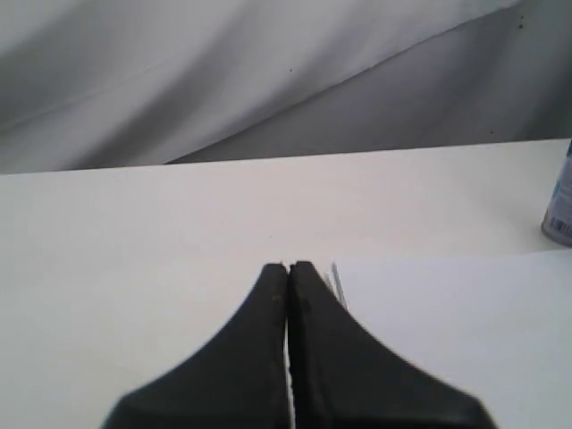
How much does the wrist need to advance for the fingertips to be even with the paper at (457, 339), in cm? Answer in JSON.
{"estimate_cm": 21.6}
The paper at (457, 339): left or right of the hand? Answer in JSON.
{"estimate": "right"}
